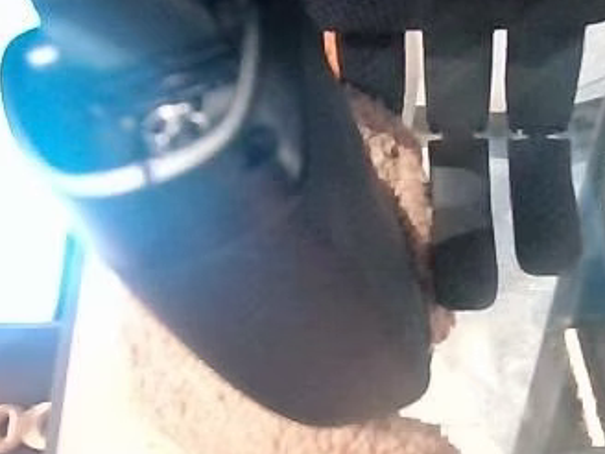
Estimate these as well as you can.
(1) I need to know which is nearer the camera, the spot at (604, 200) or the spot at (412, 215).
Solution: The spot at (412, 215).
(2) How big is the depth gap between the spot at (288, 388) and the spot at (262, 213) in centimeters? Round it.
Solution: Approx. 3 centimeters.
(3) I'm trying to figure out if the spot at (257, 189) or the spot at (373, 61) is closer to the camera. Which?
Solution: The spot at (257, 189).
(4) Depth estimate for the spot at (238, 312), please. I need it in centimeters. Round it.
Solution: Approx. 8 centimeters.
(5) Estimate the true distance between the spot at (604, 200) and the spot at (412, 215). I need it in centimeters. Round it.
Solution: Approx. 23 centimeters.
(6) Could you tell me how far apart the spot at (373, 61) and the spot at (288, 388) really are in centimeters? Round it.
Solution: Approx. 6 centimeters.
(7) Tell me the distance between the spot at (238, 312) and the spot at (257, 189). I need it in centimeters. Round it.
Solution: Approx. 2 centimeters.
